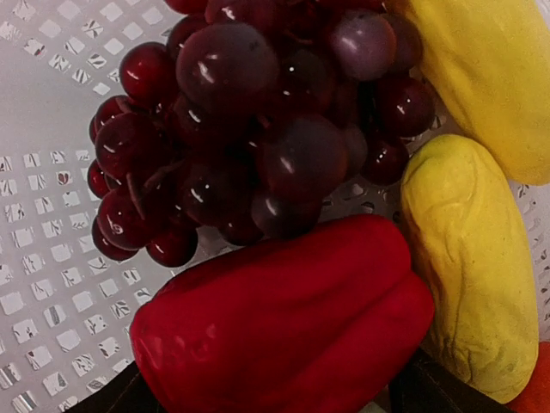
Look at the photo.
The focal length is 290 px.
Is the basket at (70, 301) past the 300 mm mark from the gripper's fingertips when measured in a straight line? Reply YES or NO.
NO
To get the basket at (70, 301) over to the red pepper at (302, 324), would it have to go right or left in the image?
right
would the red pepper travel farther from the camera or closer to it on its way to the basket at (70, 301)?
farther
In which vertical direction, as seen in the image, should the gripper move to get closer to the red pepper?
up
